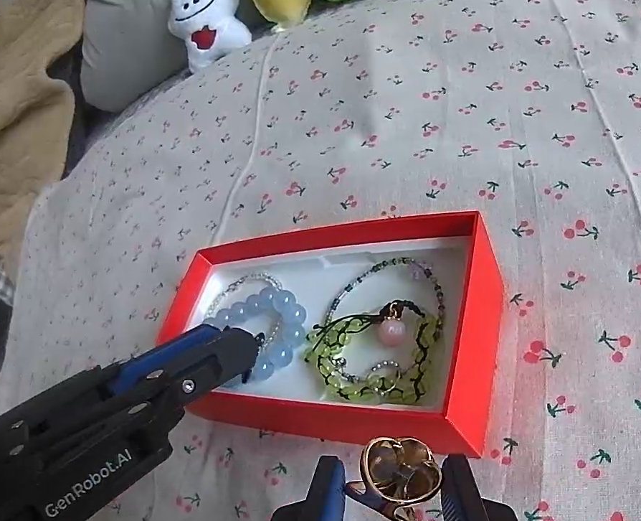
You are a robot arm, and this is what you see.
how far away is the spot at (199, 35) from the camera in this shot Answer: Around 0.604 metres
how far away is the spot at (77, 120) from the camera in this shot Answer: Around 0.828 metres
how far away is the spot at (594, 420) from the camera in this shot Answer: Around 0.148 metres
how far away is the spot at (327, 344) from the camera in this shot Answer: Around 0.199 metres
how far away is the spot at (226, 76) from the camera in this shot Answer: Around 0.482 metres
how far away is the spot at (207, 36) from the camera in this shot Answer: Around 0.603 metres
